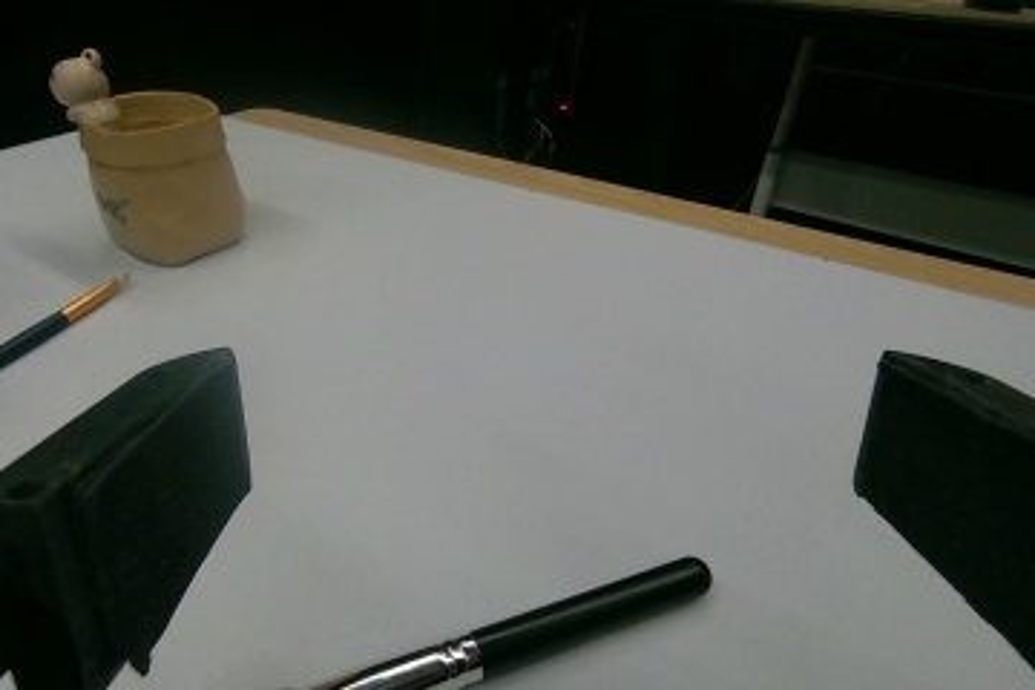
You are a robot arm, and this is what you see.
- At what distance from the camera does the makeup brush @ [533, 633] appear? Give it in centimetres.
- 16 cm
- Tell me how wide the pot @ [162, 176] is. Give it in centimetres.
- 7 cm
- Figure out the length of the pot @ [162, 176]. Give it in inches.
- 4 in
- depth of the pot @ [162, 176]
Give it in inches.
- 13 in
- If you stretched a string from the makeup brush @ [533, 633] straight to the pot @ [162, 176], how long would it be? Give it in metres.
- 0.29 m
